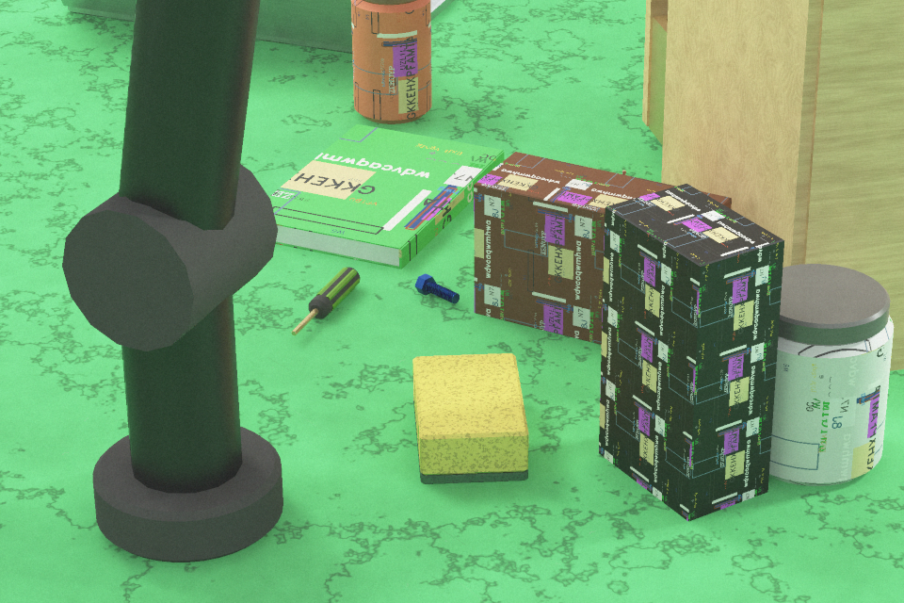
Distance (the sponge at (470, 418), the book at (379, 194)): 0.37 m
range to the sponge at (470, 418): 1.44 m
the book at (379, 194) depth value: 1.77 m
